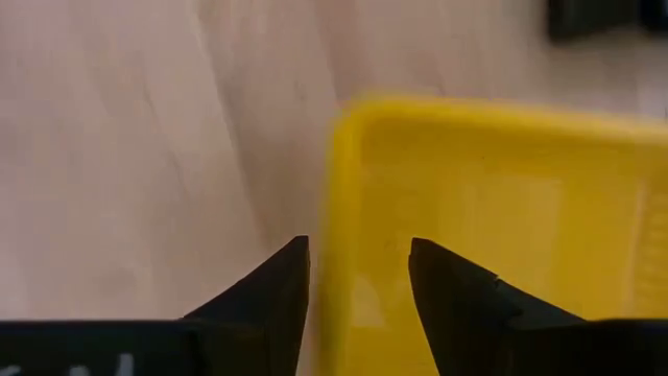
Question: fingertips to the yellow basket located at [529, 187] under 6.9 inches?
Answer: yep

